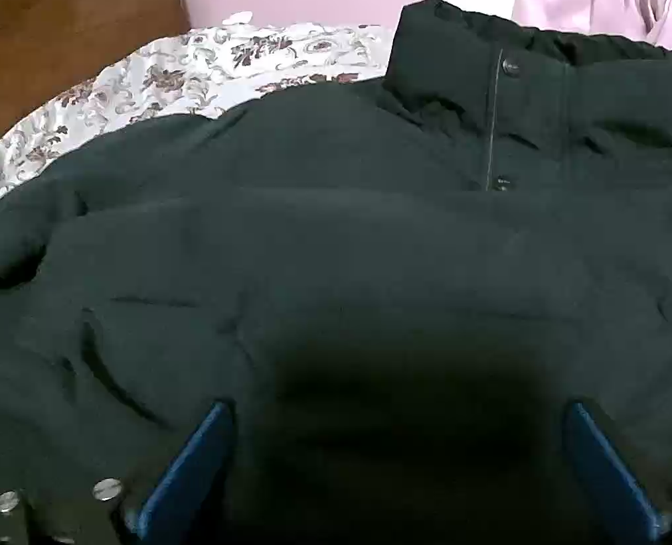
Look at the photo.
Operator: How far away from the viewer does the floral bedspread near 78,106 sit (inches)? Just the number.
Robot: 30.6
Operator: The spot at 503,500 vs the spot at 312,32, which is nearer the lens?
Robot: spot at 503,500
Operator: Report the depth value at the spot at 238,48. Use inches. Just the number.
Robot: 35.1
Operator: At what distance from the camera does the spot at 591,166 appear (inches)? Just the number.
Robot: 8.5
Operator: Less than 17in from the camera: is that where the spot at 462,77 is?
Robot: Yes
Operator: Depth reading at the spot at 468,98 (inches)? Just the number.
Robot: 10.2
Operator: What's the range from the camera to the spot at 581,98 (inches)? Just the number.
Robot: 8.8
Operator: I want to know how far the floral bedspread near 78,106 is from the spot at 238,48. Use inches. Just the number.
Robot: 16.5
